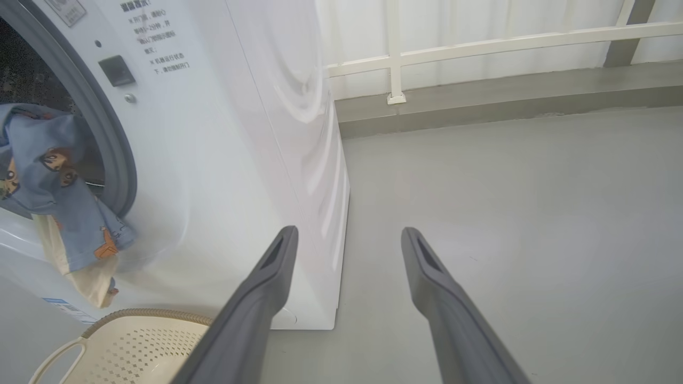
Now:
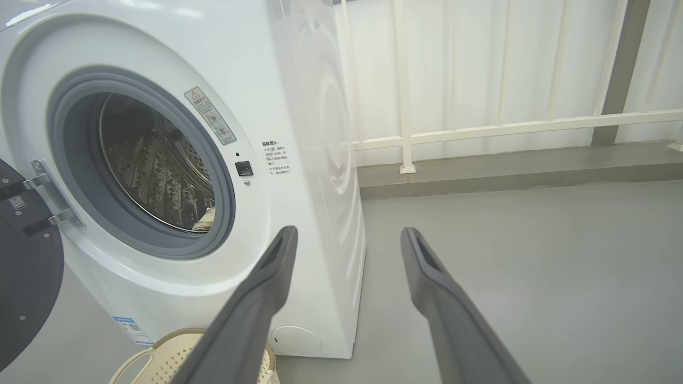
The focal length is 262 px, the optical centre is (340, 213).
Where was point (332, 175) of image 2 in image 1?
[287, 88]
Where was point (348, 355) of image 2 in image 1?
[329, 326]
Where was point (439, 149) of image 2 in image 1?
[432, 73]
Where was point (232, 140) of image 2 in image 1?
[80, 14]
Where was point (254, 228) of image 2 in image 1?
[168, 176]
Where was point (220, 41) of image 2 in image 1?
out of view
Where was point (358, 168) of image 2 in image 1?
[337, 101]
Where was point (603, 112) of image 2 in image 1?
[628, 21]
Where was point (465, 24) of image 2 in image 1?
out of view
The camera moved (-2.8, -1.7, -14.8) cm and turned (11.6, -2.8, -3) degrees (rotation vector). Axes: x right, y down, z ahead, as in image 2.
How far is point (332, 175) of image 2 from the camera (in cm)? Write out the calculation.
Same point in image 1: (287, 88)
Lens distortion: small
Corrected for the turn = (287, 88) rotated by (-11.6, 2.8, 3) degrees = (308, 147)
Shift in y = 147 - 175 = -28 px
Pixels from centre = 147 - 213 = -66 px
Depth = (focal length * move down - pixels from centre * move ahead) / shift = (262 * (-1.7) - (-66) * (-14.8)) / (-28) = (-445.4 - 976.8) / (-28) = -1422.2 / (-28) = 50.8 cm
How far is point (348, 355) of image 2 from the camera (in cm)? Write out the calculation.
Same point in image 1: (329, 326)
Lens distortion: small
Corrected for the turn = (329, 326) rotated by (-11.6, 2.8, 3) degrees = (333, 395)
Shift in y = 395 - 355 = 40 px
Pixels from centre = 395 - 213 = 182 px
Depth = (focal length * move down - pixels from centre * move ahead) / shift = (262 * (-1.7) - 182 * (-14.8)) / 40 = (-445.4 - (-2693.6)) / 40 = 2248.2 / 40 = 56.2 cm
